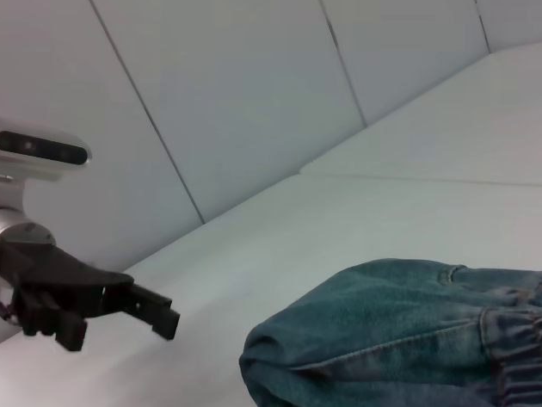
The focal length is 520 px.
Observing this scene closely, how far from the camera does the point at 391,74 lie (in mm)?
1021

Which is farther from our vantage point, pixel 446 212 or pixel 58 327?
pixel 446 212

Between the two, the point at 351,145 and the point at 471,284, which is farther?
the point at 351,145

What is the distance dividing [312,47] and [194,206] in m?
0.354

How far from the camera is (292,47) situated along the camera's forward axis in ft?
2.990

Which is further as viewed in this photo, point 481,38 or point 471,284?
point 481,38

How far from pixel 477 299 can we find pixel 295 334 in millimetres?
116

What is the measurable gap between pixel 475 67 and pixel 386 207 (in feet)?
2.079

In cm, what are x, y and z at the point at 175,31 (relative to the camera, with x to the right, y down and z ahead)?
(-14.8, -26.6, 81.2)

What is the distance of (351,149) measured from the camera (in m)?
0.935

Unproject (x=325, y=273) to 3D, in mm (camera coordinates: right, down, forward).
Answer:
(56, 72, 537)

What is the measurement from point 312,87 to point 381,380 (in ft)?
2.351

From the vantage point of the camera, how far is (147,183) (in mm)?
820

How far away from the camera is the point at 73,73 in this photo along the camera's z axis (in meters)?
0.748

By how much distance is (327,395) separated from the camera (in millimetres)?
314

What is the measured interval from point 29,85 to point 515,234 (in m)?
0.633

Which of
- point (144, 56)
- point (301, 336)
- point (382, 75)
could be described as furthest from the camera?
point (382, 75)

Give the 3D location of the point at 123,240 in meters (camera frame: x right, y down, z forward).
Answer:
(-0.231, 0.058, 0.820)

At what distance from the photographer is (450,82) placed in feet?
3.567

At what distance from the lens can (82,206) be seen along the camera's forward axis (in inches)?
30.72

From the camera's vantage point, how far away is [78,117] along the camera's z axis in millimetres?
757

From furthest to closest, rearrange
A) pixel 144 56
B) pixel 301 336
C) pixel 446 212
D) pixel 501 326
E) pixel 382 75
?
pixel 382 75 → pixel 144 56 → pixel 446 212 → pixel 301 336 → pixel 501 326

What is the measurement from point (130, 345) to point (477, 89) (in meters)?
0.746
